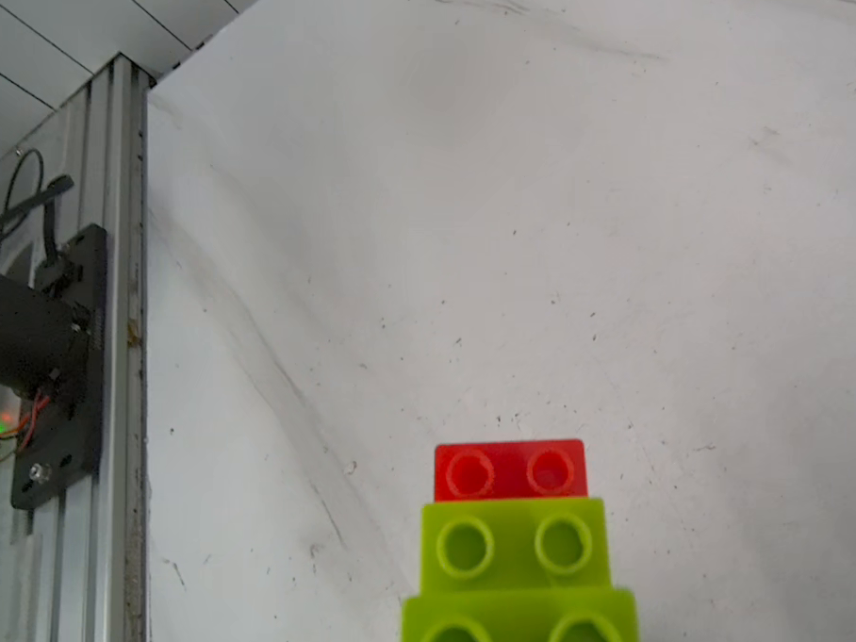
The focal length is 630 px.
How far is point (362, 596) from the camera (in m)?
0.28
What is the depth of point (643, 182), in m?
0.29
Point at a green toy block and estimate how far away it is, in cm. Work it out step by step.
Position in the image: (491, 544)
Endpoints: (421, 548), (606, 540)
Size in the image = √((606 − 421)² + (548 − 540)²) = 185 px
Physical size ≈ 3.3 cm
Depth = focal length × physical size ÷ size in the image = 630 × 3.3 ÷ 185 = 11.2 cm
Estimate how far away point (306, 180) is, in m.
0.41
